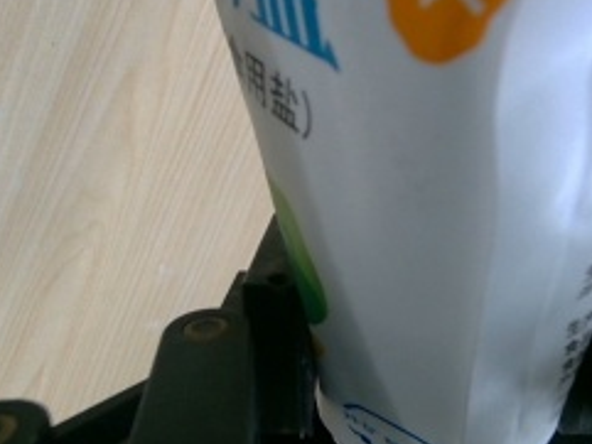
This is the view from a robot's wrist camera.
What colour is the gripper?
The gripper is black.

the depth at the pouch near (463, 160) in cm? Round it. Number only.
5

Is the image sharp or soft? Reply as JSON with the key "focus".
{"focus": "soft"}

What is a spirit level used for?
It is used to check whether a surface is level or upright.

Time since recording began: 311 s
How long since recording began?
311 s

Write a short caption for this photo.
A printed packet with Chinese text is held close to the camera above a wood-grain surface.

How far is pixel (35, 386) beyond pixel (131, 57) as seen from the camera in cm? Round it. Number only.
6

